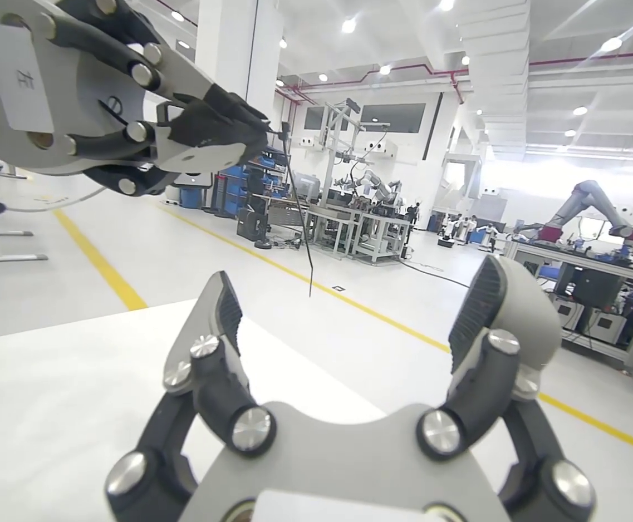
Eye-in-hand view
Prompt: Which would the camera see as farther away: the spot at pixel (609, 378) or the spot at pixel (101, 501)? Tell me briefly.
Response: The spot at pixel (609, 378) is more distant.

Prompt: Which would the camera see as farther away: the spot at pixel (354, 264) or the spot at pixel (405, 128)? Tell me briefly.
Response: The spot at pixel (405, 128) is more distant.

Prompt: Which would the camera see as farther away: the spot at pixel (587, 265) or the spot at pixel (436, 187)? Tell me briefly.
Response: The spot at pixel (436, 187) is more distant.

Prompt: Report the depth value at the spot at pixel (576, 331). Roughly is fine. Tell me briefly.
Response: Looks like 2.2 meters.

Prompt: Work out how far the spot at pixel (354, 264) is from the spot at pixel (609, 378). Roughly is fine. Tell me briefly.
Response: Around 3.0 meters, point to point.

